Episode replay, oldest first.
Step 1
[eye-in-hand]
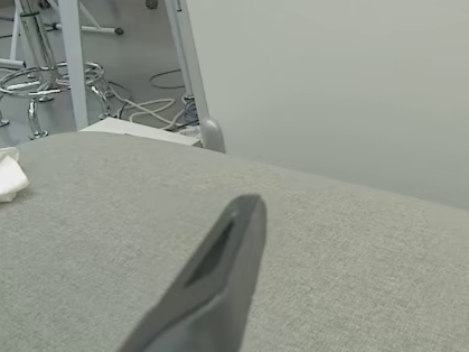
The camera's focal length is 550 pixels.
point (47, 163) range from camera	608 mm.
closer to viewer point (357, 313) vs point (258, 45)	Point (357, 313).
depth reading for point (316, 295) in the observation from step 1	353 mm.
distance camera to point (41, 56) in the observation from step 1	1662 mm.
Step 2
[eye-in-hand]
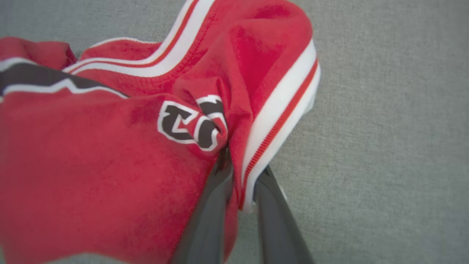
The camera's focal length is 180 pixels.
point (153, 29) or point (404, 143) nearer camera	Point (404, 143).
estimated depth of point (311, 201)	124 mm.
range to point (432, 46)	142 mm.
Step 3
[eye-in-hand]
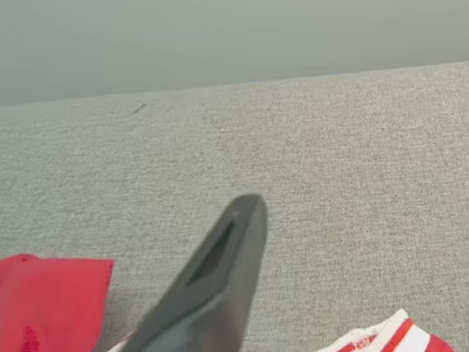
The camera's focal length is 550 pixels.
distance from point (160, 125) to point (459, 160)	203 mm.
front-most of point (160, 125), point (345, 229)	Point (345, 229).
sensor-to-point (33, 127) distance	425 mm.
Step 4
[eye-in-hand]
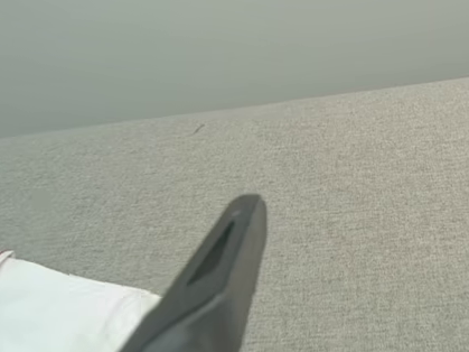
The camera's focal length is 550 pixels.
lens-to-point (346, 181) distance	339 mm.
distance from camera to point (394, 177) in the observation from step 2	122 mm.
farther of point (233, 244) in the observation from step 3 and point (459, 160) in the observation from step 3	Point (459, 160) in the observation from step 3.
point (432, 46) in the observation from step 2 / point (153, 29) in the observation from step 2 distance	243 mm.
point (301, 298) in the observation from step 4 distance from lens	275 mm.
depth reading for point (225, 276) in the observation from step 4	88 mm.
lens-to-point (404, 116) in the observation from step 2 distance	130 mm.
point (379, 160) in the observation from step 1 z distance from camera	729 mm.
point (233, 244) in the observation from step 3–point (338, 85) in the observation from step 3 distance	320 mm.
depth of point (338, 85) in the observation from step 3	396 mm.
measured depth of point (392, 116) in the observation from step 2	131 mm.
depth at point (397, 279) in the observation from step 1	354 mm.
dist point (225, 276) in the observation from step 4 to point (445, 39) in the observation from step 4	577 mm.
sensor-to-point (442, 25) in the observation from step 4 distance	575 mm.
